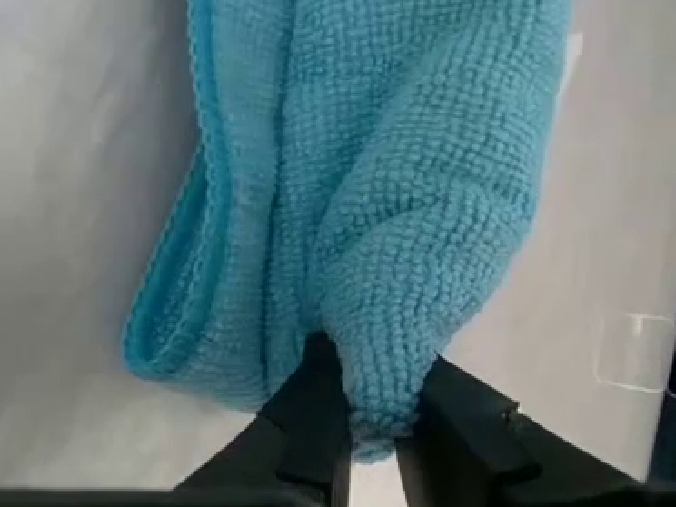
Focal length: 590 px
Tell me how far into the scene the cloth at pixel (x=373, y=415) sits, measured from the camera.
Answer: I'd estimate 84 millimetres.
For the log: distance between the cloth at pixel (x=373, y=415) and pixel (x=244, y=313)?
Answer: Estimated: 39 millimetres.
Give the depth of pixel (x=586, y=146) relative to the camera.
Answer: Somewhere near 241 millimetres.
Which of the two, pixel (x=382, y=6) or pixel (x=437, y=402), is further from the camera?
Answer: Pixel (x=382, y=6) sits farther back.
